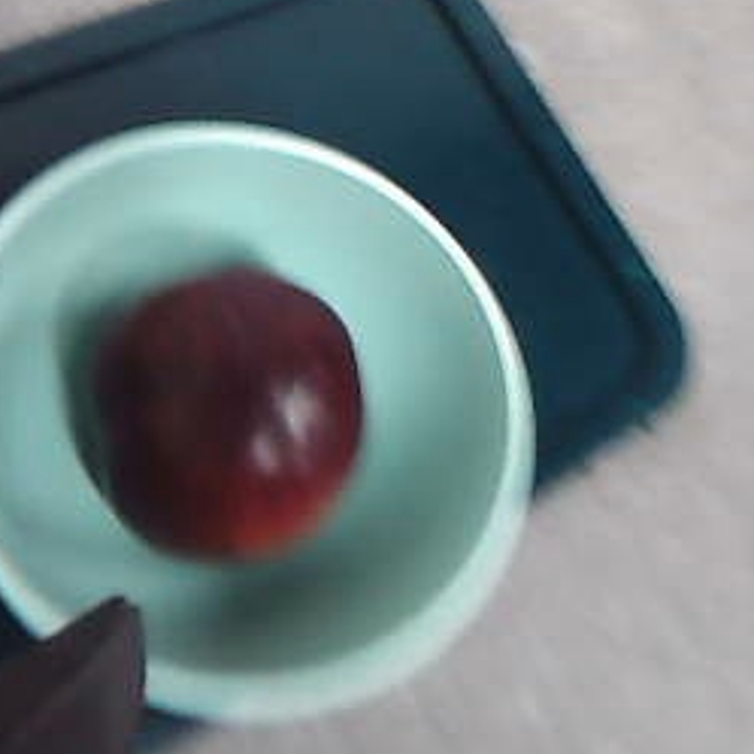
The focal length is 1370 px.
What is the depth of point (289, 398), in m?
0.289
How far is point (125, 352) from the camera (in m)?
0.294
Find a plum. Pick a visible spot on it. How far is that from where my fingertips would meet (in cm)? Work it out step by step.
Where the fingertips would meet: at (545, 628), depth ≈ 12.3 cm
Plum: at (231, 413), depth ≈ 28.4 cm
Forward = object depth - fingertip depth = 28.4 - 12.3 = 16.1 cm
Right of the fingertips ≈ -6.4 cm
Down from the fingertips ≈ -0.6 cm
Straight-line distance = sqrt(forward^2 + right^2 + down^2) = sqrt(16.1^2 + (-6.4)^2 + (-0.6)^2) = 17.3 cm
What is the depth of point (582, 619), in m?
0.361
